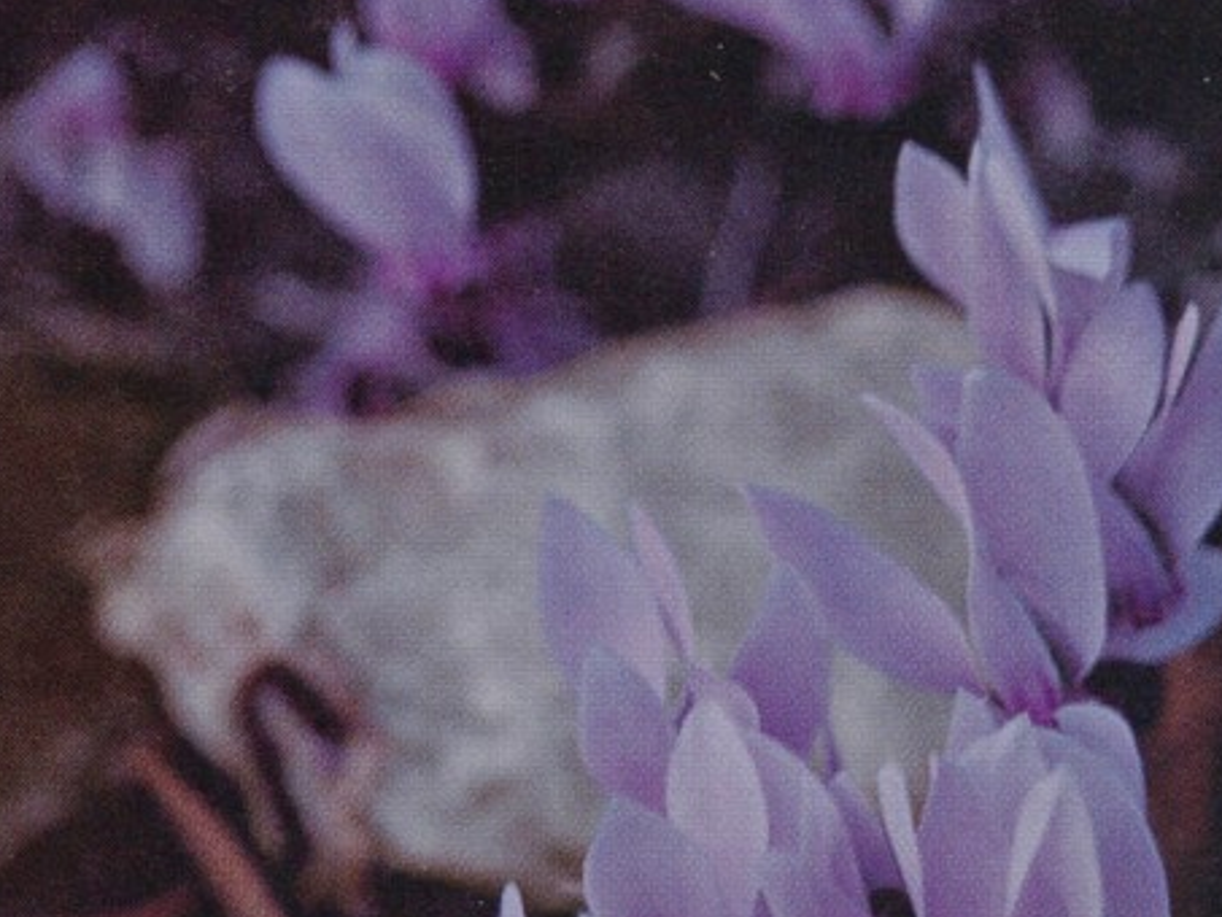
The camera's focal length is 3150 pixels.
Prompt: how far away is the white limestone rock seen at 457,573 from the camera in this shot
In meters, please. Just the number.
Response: 0.227

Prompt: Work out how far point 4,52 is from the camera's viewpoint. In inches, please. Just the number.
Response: 9.2

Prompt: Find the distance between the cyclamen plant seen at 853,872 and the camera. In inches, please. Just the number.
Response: 8.1

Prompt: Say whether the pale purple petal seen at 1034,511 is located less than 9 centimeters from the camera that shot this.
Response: no

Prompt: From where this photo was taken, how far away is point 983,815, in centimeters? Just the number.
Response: 20.3

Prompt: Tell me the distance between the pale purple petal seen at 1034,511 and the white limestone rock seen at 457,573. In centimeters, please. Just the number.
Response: 4.5

